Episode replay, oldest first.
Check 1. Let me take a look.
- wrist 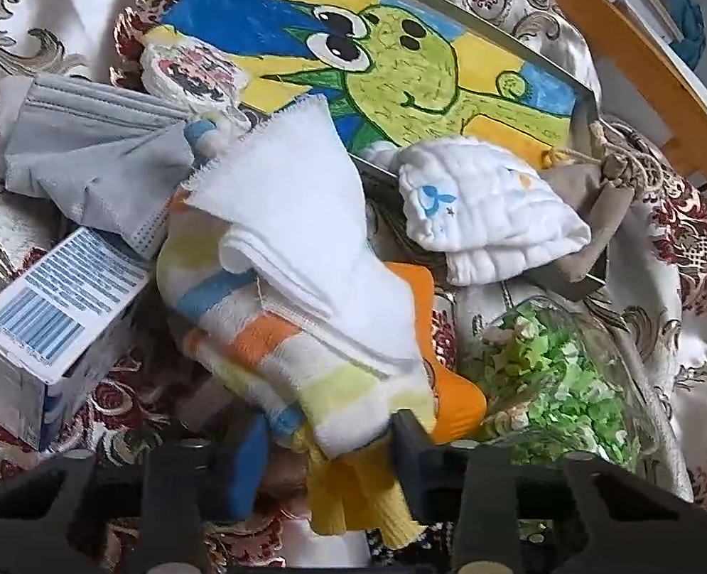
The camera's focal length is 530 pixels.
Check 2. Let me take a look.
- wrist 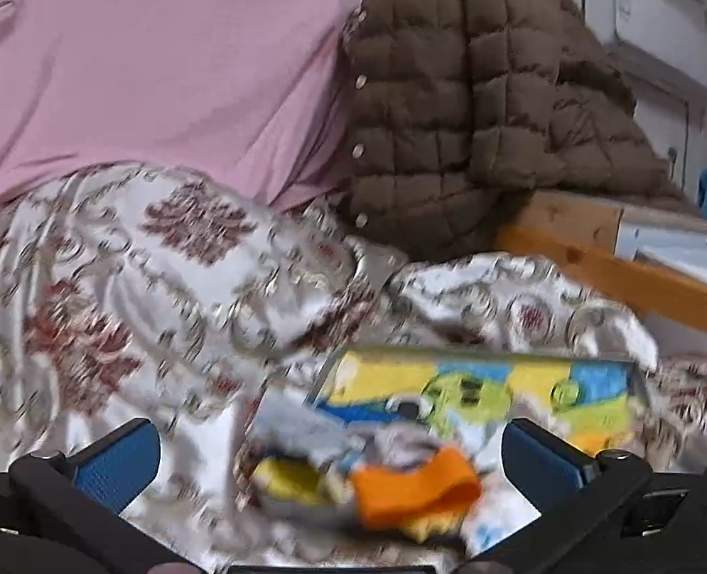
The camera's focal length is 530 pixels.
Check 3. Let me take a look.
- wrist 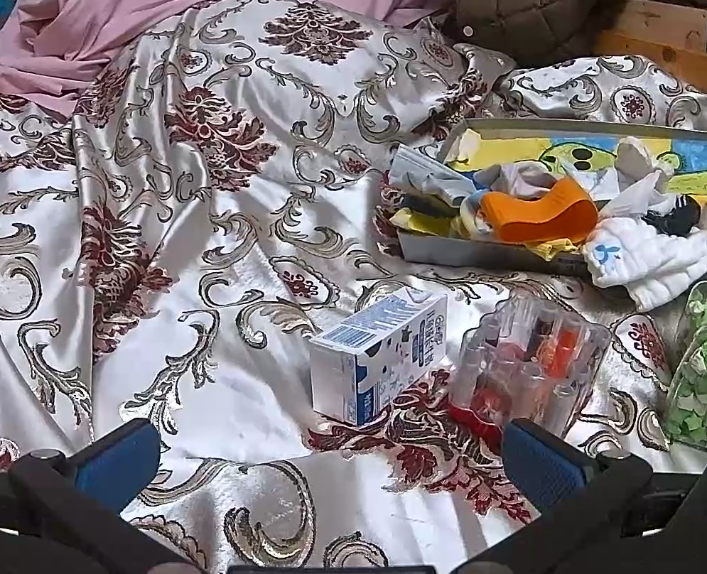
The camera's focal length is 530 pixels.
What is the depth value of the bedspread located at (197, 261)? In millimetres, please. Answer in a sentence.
The bedspread located at (197, 261) is at a depth of 451 mm.
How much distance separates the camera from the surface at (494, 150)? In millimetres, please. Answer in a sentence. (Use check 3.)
Looking through the camera, the surface at (494, 150) is about 643 mm away.
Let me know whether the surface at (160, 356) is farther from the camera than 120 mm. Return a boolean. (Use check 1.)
True
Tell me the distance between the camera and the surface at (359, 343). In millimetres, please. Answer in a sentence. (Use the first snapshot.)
Looking through the camera, the surface at (359, 343) is about 158 mm away.
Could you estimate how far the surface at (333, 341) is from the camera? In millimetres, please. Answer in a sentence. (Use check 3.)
The surface at (333, 341) has a depth from the camera of 317 mm.
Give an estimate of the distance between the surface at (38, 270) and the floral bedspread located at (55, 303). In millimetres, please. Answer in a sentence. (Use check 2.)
A string stretched from the surface at (38, 270) to the floral bedspread located at (55, 303) would measure 62 mm.
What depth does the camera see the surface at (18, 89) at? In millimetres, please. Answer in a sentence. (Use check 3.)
Looking through the camera, the surface at (18, 89) is about 726 mm away.
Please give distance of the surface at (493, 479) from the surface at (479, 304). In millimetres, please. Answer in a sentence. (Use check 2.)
The estimated distance from the surface at (479, 304) to the surface at (493, 479) is 399 mm.
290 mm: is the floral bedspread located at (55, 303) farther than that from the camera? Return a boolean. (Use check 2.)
True
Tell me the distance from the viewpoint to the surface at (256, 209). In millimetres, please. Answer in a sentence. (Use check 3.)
The surface at (256, 209) appears at a camera distance of 559 mm.
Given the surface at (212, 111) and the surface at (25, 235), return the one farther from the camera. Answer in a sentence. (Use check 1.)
As for the surface at (212, 111) and the surface at (25, 235), the farther away is the surface at (212, 111).
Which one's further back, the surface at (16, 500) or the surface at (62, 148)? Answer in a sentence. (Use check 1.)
Depth comparison of the surface at (16, 500) and the surface at (62, 148): the farther is the surface at (62, 148).
